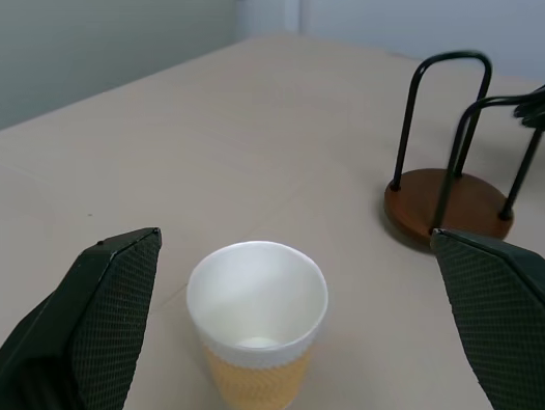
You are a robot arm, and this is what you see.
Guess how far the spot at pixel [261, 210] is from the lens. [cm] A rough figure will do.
40 cm.
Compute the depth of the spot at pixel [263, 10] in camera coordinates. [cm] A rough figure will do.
98 cm.
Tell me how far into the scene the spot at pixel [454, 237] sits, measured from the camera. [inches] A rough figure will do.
4 in.
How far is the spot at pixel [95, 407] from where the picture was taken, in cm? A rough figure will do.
6 cm.
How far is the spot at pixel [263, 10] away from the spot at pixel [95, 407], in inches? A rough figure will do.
41 in.
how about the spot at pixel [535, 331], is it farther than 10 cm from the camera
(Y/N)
N.
